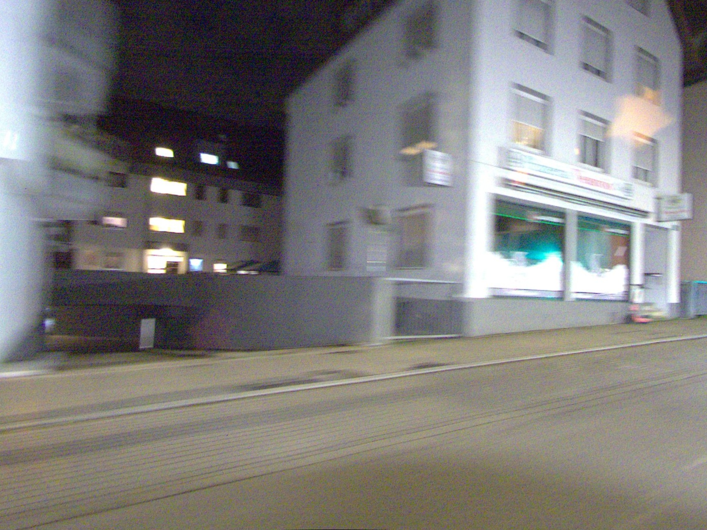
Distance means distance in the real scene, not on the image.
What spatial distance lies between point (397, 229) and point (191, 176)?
24791 mm

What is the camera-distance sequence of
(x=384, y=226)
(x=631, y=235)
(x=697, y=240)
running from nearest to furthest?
(x=384, y=226)
(x=631, y=235)
(x=697, y=240)

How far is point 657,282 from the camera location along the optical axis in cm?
1617

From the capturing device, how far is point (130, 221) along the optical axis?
3075 cm

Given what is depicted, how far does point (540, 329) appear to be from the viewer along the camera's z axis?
38.3 ft

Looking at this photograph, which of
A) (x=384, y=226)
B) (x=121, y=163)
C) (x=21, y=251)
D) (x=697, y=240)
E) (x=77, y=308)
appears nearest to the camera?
(x=21, y=251)

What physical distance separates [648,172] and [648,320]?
515 centimetres

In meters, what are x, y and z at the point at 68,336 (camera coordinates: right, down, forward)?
(-16.65, 4.04, 24.84)

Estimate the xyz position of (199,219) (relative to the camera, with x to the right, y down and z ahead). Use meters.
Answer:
(-12.09, -3.41, 33.76)

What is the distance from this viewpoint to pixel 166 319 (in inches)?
993

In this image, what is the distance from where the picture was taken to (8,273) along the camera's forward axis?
8.28 meters

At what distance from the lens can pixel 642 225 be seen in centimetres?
1550

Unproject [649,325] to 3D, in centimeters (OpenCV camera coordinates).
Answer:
(868, 172, 1310)

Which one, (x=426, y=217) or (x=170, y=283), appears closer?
(x=426, y=217)

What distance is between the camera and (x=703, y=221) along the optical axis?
20.0 m

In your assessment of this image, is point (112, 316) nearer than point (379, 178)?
No

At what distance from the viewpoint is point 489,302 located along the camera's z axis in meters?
11.1

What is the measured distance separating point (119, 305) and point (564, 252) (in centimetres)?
2511

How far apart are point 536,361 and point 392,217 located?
653cm

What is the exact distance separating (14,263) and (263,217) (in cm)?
2785

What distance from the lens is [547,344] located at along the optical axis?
30.7 ft

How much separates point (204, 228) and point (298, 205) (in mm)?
17480

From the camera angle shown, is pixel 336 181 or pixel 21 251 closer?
pixel 21 251
